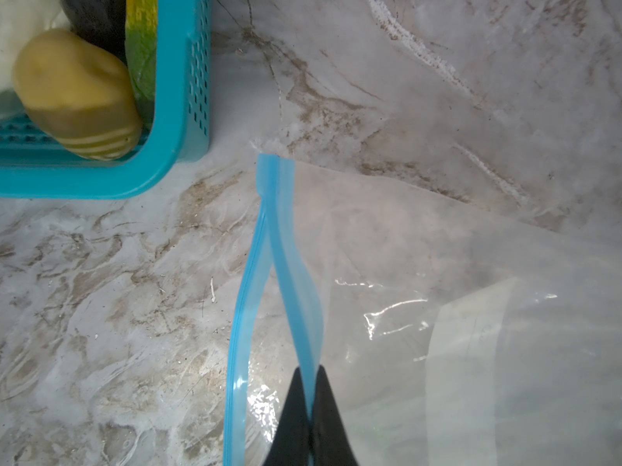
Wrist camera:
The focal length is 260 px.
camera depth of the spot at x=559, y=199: 0.20 metres
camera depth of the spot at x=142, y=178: 0.11 metres
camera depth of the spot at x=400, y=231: 0.21 metres
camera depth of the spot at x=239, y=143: 0.21 metres
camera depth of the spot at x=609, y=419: 0.20 metres
